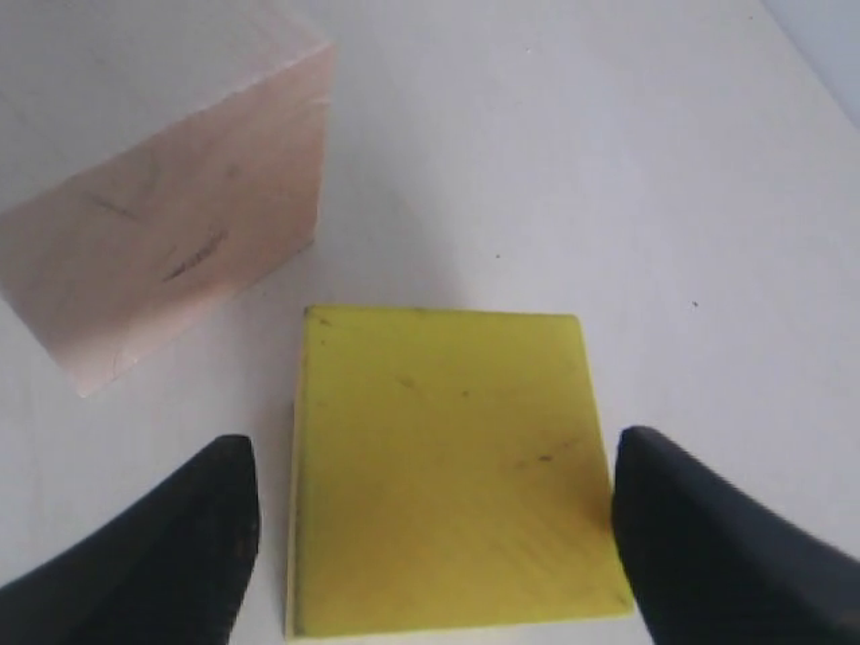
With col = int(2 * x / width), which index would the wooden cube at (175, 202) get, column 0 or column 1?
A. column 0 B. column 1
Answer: A
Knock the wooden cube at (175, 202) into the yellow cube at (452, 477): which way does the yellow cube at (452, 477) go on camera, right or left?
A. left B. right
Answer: B
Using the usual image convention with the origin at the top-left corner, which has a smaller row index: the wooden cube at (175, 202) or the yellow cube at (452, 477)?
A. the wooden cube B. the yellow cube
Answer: A
